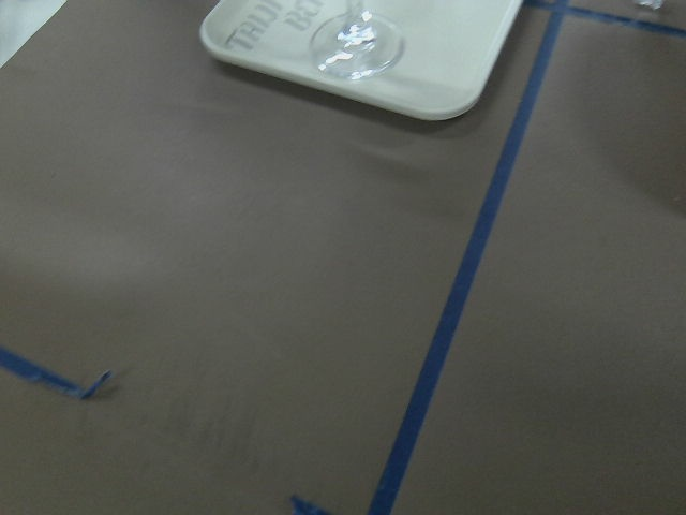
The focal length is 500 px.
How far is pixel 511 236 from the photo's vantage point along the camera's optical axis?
0.299 m

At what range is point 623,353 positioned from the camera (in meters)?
0.264

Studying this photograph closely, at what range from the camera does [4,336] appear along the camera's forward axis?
293 millimetres

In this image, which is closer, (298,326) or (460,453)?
(460,453)

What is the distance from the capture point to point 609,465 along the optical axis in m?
0.241

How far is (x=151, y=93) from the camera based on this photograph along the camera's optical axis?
0.378 m

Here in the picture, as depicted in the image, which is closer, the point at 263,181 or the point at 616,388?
the point at 616,388

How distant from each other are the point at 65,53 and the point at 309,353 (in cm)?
33.4

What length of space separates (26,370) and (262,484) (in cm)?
15.3

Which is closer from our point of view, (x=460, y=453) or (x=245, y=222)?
(x=460, y=453)

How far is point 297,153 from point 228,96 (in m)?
0.079

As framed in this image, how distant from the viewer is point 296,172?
0.334 m

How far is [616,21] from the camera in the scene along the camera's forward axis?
1.225 ft

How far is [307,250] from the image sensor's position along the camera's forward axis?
306 millimetres

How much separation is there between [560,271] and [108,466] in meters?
0.266

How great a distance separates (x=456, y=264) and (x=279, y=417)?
0.435 ft

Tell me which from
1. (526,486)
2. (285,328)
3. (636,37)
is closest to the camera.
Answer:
(526,486)

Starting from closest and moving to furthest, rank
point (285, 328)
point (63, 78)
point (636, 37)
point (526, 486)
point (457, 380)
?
point (526, 486), point (457, 380), point (285, 328), point (636, 37), point (63, 78)

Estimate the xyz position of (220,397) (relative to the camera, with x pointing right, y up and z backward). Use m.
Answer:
(-0.066, -0.074, -0.268)

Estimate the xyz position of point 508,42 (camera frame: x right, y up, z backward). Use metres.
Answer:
(0.123, 0.163, -0.372)

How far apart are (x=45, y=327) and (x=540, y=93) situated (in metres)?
0.353

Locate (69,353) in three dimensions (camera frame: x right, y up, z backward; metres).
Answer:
(-0.157, -0.053, -0.284)

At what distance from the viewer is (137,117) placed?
368mm
